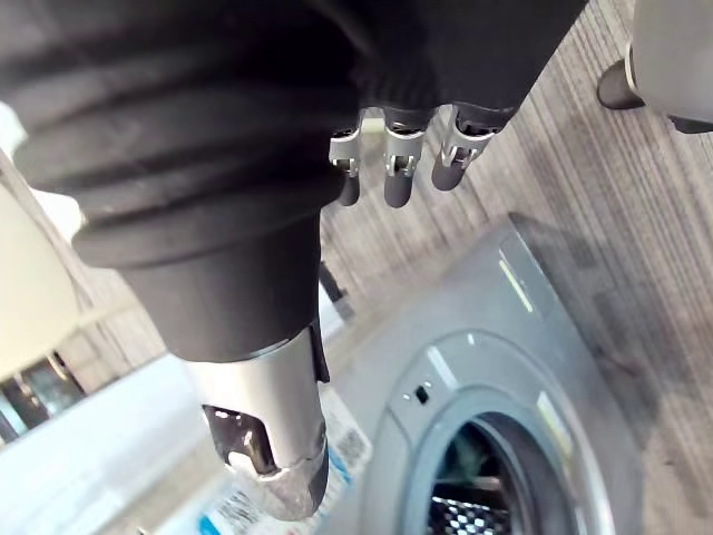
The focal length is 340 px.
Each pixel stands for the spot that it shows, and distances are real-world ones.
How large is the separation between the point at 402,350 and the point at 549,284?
17.25 inches

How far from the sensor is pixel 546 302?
0.566 metres

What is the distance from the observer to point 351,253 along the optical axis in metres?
0.844

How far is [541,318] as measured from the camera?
0.532 meters

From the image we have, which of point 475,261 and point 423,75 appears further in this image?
point 475,261

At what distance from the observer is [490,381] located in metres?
0.380

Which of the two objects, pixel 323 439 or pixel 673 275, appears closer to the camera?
pixel 323 439

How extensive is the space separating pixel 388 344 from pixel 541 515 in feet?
1.137

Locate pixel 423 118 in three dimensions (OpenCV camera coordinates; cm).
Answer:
(2.7, -5.6, 11.8)

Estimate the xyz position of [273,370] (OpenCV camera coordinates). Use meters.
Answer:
(-0.014, 0.017, 0.061)

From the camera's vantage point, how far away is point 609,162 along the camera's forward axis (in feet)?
1.688

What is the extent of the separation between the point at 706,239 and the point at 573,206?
18.0 centimetres

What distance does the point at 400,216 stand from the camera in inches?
28.94

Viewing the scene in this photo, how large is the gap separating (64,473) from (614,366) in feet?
3.014

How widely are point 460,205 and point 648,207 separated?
281mm

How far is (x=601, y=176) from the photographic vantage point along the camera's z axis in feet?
1.726

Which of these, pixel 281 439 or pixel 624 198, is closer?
pixel 281 439

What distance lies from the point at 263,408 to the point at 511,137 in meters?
0.644

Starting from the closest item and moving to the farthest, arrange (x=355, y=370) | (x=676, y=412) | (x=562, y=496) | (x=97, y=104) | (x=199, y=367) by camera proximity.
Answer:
1. (x=97, y=104)
2. (x=199, y=367)
3. (x=355, y=370)
4. (x=562, y=496)
5. (x=676, y=412)

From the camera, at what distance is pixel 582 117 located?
51.4 centimetres

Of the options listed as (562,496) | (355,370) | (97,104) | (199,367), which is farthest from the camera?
(562,496)

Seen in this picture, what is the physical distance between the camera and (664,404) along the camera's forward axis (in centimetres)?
59.1

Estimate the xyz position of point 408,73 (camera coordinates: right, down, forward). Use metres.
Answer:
(0.012, -0.042, 0.068)
